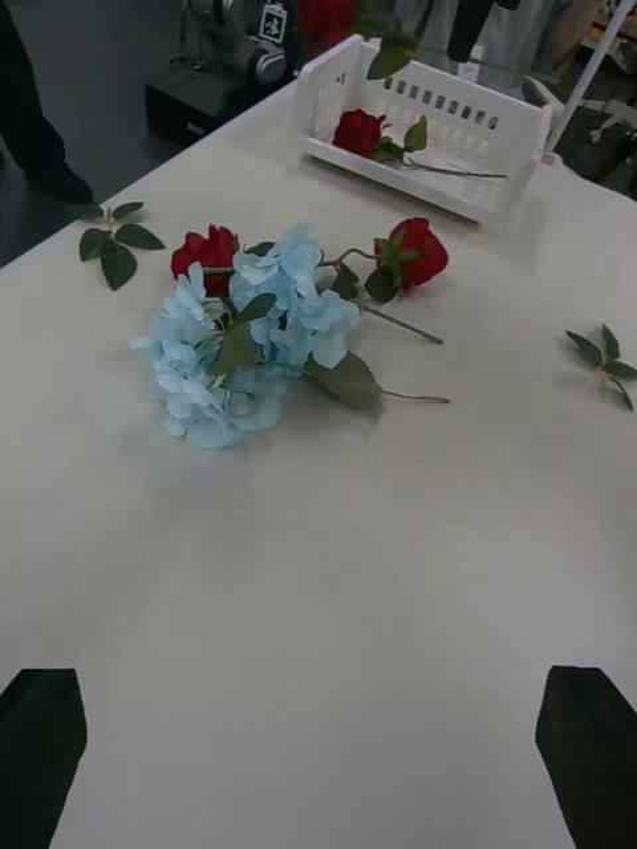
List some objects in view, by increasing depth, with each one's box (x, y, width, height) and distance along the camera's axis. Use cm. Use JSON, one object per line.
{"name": "light blue hydrangea flower", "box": [129, 264, 156, 184], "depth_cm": 43.1}
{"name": "light blue hydrangea flower", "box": [230, 224, 130, 143], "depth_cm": 46.7}
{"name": "green leaf sprig", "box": [305, 352, 145, 59], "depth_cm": 52.0}
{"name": "red rose", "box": [171, 226, 64, 71], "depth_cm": 52.7}
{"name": "green leaf sprig", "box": [80, 202, 85, 89], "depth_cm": 59.6}
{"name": "red rose", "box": [389, 218, 60, 73], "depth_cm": 62.5}
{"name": "green leaf sprig", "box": [565, 324, 72, 87], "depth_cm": 64.8}
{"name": "red rose", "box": [333, 109, 52, 49], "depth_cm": 78.3}
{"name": "white plastic basket", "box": [293, 36, 258, 188], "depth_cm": 91.1}

